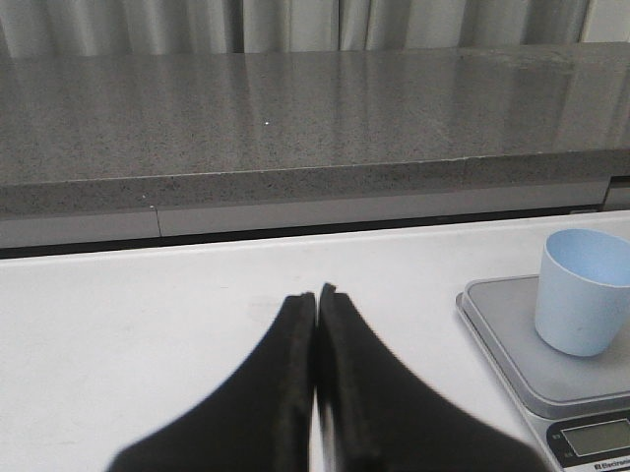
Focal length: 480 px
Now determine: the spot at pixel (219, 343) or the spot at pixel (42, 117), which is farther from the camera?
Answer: the spot at pixel (42, 117)
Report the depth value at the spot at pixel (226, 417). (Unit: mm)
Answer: around 68 millimeters
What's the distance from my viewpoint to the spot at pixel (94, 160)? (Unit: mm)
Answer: around 575 millimeters
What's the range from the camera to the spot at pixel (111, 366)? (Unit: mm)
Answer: around 427 millimeters
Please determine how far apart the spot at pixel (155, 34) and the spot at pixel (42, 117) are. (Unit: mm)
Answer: around 426 millimeters
